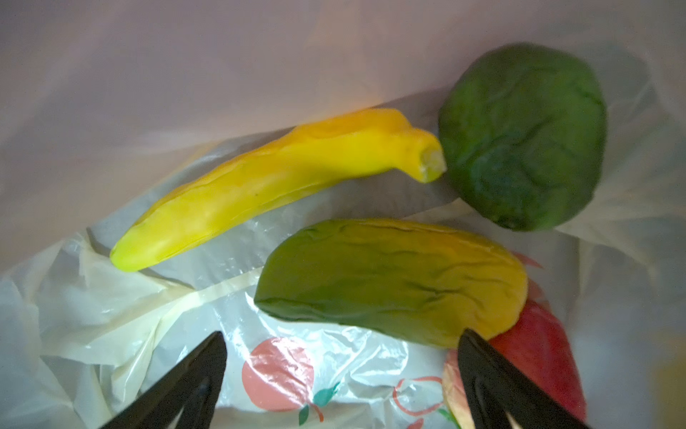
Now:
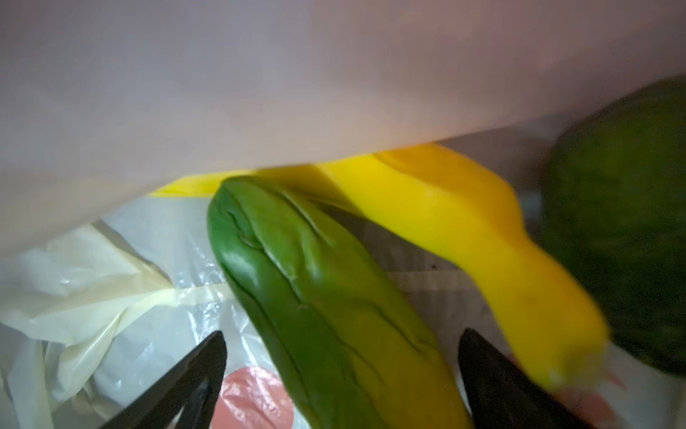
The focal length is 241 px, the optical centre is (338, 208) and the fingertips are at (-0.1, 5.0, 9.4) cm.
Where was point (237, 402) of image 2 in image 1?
[266, 369]
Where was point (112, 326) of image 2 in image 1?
[151, 340]
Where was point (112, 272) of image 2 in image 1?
[143, 295]
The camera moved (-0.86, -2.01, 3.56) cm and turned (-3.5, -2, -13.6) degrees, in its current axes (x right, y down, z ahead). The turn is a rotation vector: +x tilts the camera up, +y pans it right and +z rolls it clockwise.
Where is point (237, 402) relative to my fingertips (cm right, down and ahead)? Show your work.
Match in image 1: (266, 369)
Lens distortion: small
Without the rotation = (266, 369) rotated by (3.5, 2, 13.6) degrees = (245, 328)
Disparity in y = 328 - 402 = -74 px
Pixels from centre = 328 - 208 = 120 px
Depth = (focal length * move down - pixels from centre * move ahead) / disparity = (241 * (-2.01) - 120 * 3.56) / (-74) = (-484.41 - 427.2) / (-74) = -911.61 / (-74) = 12.3 cm
Right of the camera: about -5.2 cm
Down from the camera: about 9.3 cm
From the fingertips = (right, down, depth) - fingertips = (-5.2, 9.3, 12.3) - (-0.1, 5.0, 9.4) = (-5.1, 4.3, 2.9) cm
Is that point where the fingertips would close? no
